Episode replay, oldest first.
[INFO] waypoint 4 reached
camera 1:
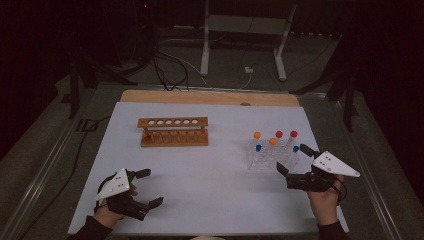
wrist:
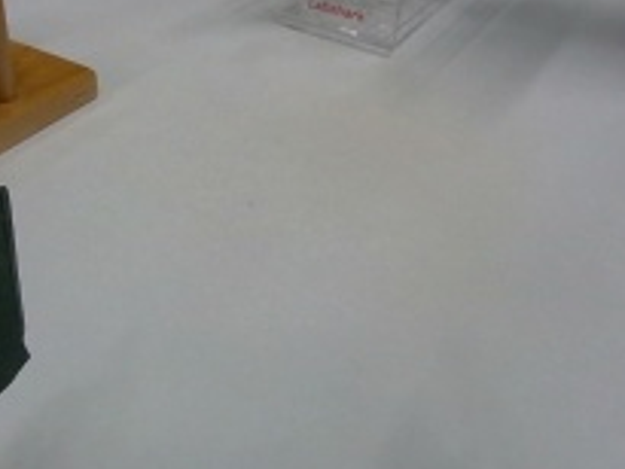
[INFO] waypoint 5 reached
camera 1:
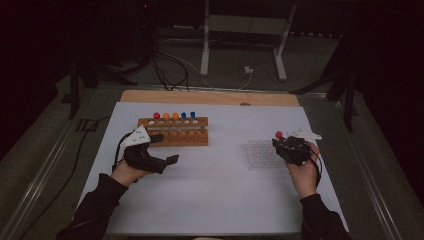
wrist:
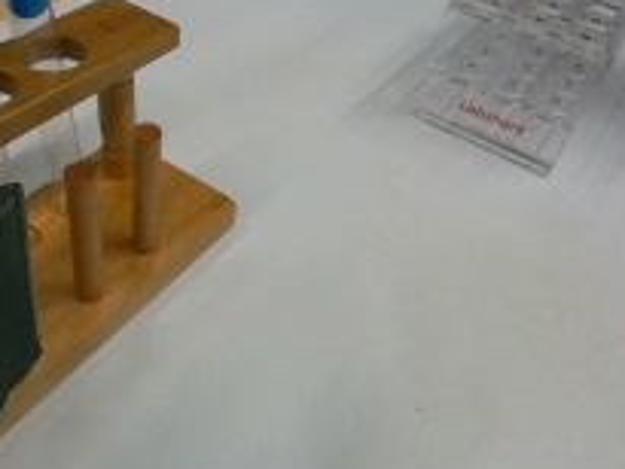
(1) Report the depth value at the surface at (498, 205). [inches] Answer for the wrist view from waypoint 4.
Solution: about 11.1 in
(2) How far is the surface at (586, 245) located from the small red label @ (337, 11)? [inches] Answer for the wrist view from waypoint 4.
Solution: about 8.2 in
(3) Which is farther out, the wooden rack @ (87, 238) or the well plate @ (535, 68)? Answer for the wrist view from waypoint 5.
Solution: the well plate
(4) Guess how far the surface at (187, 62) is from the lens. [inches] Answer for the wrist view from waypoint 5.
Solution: about 15.0 in
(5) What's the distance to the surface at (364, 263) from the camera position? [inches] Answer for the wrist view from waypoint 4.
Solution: about 9.7 in
